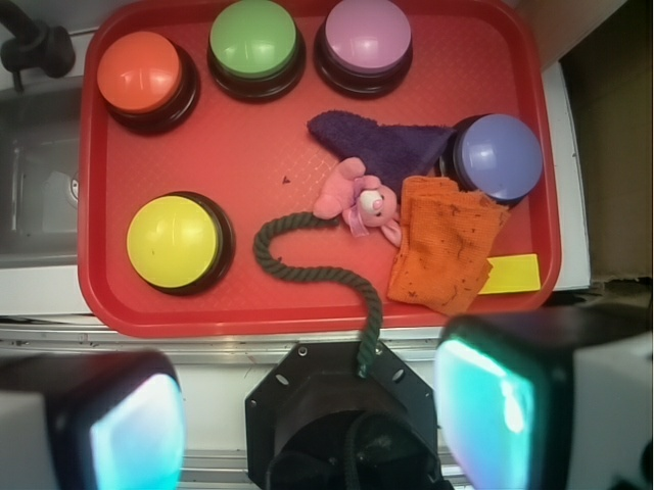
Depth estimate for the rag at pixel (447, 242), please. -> 0.264 metres.
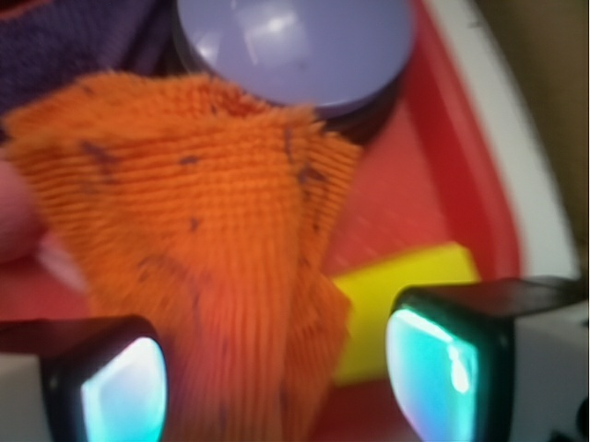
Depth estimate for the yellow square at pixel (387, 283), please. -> 0.095 metres.
